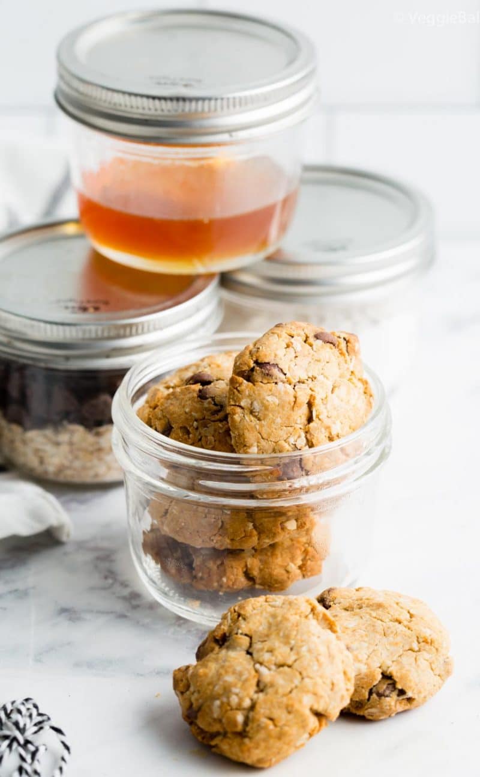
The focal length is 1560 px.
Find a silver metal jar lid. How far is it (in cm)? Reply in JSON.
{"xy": [185, 74], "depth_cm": 54.8}
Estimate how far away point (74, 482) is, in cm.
54.7
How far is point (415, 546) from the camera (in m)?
0.513
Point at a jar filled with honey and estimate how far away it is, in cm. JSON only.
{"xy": [186, 136], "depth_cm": 51.9}
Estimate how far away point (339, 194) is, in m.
0.639
